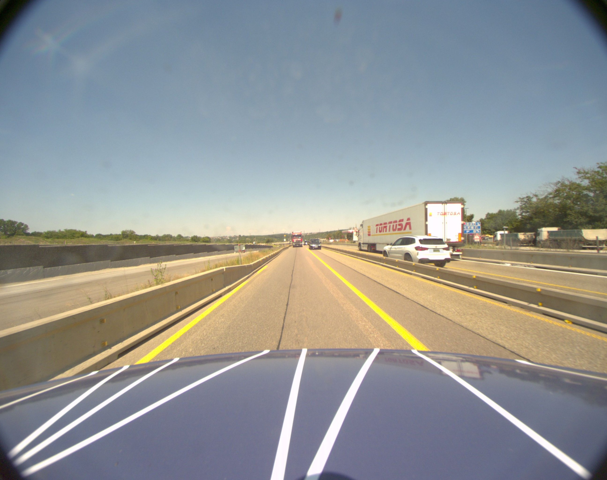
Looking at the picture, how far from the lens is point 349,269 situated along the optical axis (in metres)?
11.8

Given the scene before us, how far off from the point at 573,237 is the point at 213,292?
161ft

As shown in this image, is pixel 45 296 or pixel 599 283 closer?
pixel 599 283

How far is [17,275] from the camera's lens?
86.5 feet

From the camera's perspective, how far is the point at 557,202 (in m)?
39.9

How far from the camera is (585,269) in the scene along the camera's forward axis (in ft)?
28.5

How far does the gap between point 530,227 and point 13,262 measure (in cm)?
8799

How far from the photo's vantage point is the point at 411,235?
15942 millimetres

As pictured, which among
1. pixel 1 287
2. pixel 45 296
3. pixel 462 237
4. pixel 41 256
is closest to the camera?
pixel 462 237

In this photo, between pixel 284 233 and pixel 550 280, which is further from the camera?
pixel 284 233

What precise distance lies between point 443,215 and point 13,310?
25.9 metres

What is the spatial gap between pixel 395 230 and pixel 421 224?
390 cm

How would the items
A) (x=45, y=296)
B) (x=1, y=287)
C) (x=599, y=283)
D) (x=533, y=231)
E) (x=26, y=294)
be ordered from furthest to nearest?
(x=533, y=231) → (x=1, y=287) → (x=26, y=294) → (x=45, y=296) → (x=599, y=283)

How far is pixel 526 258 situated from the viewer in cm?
1093

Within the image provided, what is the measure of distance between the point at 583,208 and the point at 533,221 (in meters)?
13.1

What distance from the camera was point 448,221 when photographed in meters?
13.4

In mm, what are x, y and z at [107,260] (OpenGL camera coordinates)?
(-35632, -3362, -38600)

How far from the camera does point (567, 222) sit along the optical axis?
1483 inches

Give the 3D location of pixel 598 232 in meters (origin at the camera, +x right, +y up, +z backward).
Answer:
(40.47, 1.34, -29.38)

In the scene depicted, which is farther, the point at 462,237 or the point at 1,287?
the point at 1,287

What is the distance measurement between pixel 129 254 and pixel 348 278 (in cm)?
5118

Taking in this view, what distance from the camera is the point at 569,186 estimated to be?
37.5 m

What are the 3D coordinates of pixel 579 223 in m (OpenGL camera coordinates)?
(44.71, 3.07, -34.64)
